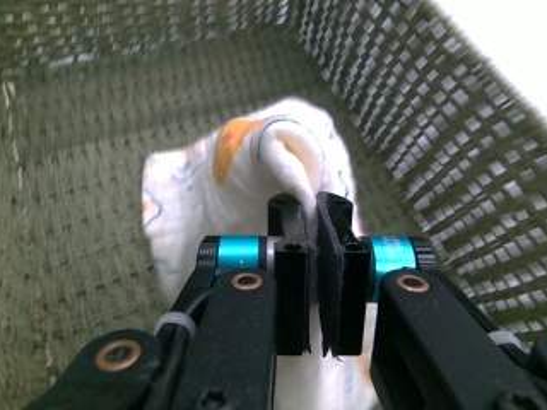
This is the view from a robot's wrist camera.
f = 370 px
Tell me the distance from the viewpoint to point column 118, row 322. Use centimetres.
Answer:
21.2 centimetres
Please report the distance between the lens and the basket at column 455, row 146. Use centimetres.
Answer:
21.4 centimetres
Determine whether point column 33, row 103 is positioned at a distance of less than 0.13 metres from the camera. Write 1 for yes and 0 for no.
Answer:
0
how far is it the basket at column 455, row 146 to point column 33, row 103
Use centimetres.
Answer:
29.4 centimetres
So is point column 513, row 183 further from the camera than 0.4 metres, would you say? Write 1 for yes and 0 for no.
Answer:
0
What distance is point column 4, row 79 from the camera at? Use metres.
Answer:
0.277 metres
